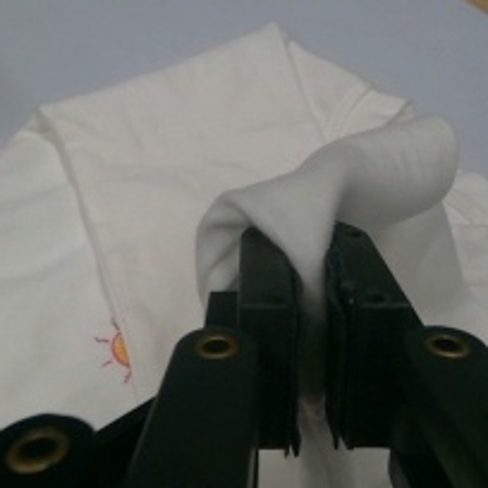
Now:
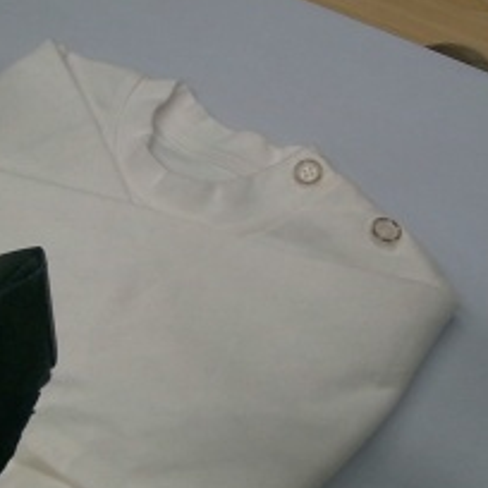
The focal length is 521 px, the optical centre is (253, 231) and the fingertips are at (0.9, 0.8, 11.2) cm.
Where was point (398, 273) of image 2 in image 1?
out of view
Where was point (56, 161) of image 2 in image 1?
[274, 154]
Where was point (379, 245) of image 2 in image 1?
out of view
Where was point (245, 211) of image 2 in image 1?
[477, 262]
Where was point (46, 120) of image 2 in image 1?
[265, 107]
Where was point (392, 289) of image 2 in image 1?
out of view
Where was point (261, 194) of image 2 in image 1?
out of view
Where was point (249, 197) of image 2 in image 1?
[485, 248]
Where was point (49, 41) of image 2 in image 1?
[273, 24]
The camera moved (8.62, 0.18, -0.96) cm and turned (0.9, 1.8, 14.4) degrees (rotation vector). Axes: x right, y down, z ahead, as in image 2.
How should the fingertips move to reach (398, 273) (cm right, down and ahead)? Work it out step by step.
In image 1: out of view, so can't triangulate
Estimated depth ~ 19.3 cm
Right of the camera = (x - centre x) * depth / focal length = (398 - 253) * 19.3 / 521 = 5.4 cm
Down from the camera = (y - centre y) * depth / focal length = (273 - 231) * 19.3 / 521 = 1.6 cm
Offset = (right, down, depth) - fingertips = (5.4, 1.6, 19.3) - (0.9, 0.8, 11.2) = (4.5, 0.8, 8.1) cm
Between the fingers? no
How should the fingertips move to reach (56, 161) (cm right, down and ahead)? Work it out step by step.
In image 1: (274, 154)
Lens distortion: small
With the camera's turn undone = (274, 154) rotated by (-0.9, -1.8, -14.4) degrees = (239, 162)
Parallax in x = 239 - 56 = 183 px
Pixels from centre = 239 - 253 = -14 px
Depth = (focal length * move right - pixels from centre * move ahead) / parallax = (521 * 8.62 - (-14) * (-0.96)) / 183 = (4491.02 - 13.44) / 183 = 4477.58 / 183 = 24.5 cm
Right of the camera = (x - centre x) * depth / focal length = (56 - 253) * 24.5 / 521 = -9.3 cm
Down from the camera = (y - centre y) * depth / focal length = (161 - 231) * 24.5 / 521 = -3.3 cm
Offset = (right, down, depth) - fingertips = (-9.3, -3.3, 24.5) - (0.9, 0.8, 11.2) = (-10.2, -4.1, 13.3) cm
Between the fingers? no
